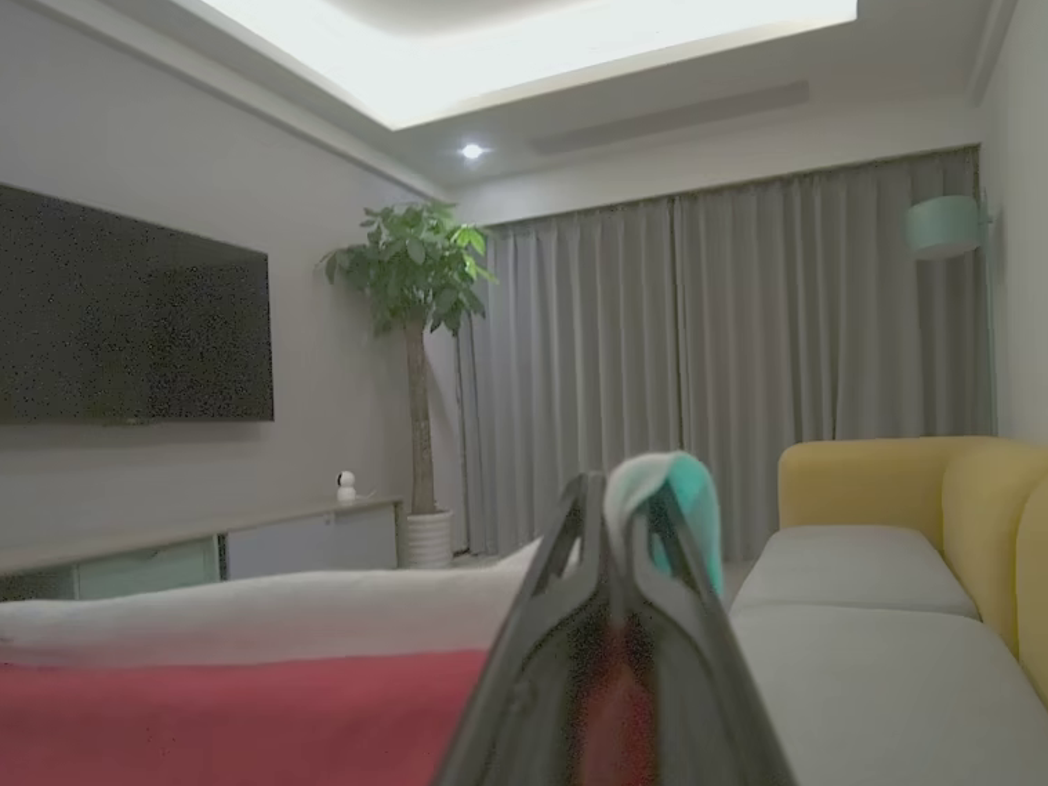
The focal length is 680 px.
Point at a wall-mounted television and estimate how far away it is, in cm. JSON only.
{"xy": [86, 312], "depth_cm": 219.7}
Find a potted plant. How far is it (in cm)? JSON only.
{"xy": [410, 268], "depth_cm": 340.5}
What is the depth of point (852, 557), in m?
2.05
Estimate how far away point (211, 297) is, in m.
2.64
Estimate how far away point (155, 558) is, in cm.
208.9
